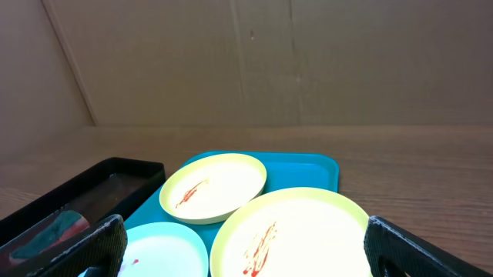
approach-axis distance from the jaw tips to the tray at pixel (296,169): 313 mm.
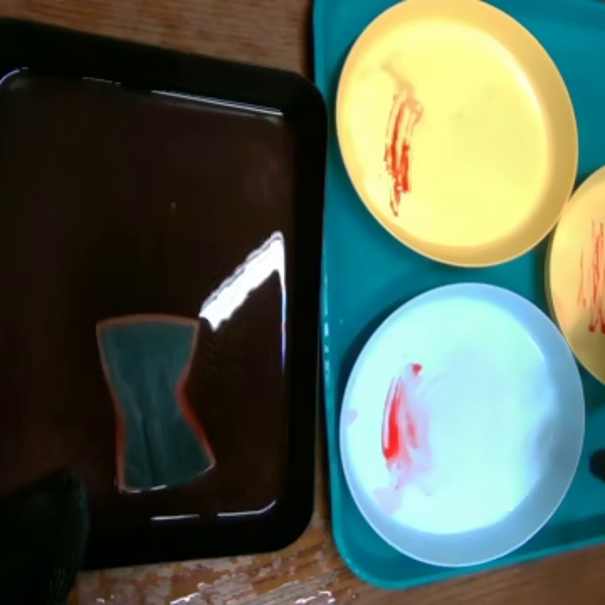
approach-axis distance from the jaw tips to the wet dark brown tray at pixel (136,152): 250 mm.
